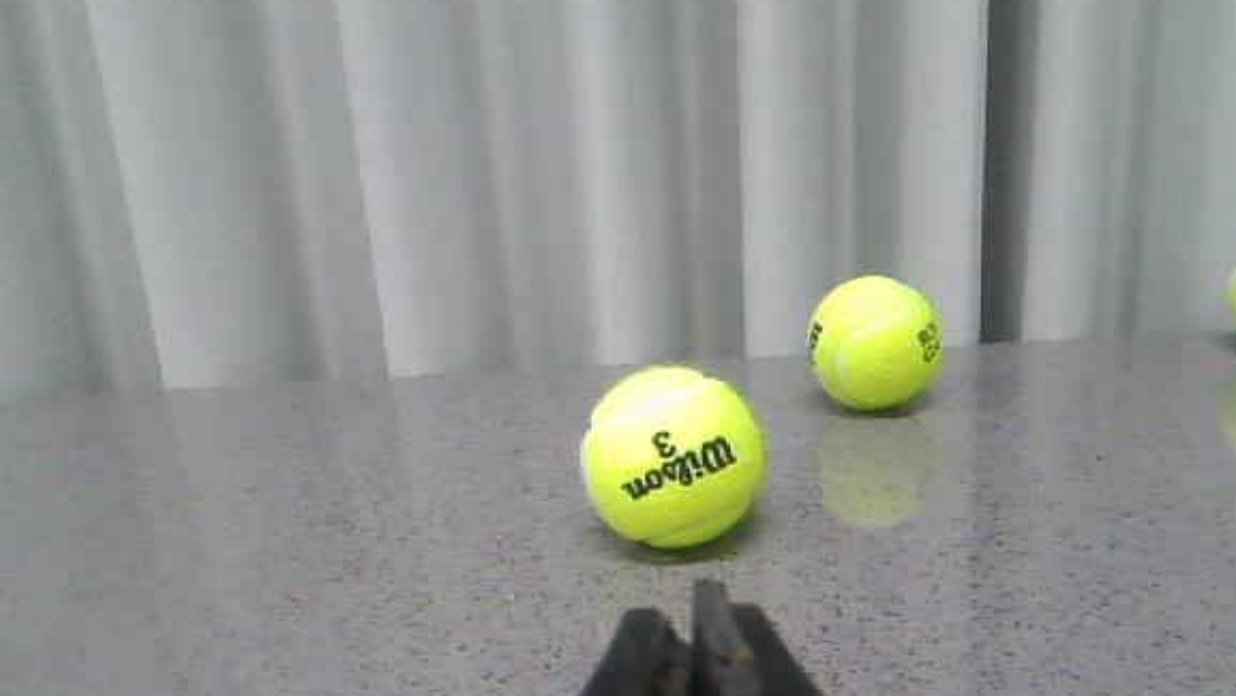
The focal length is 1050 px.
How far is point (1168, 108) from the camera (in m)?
0.647
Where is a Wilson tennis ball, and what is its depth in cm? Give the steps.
Pixel: (872, 328)
Edges: (808, 343), (939, 343)
Apparent size = 939 - 808 = 131 px
Physical size ≈ 6.4 cm
Depth = focal length × physical size / apparent size = 1050 × 6.4 / 131 = 51.3 cm
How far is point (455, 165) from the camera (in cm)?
64.2
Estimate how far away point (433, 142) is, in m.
0.634
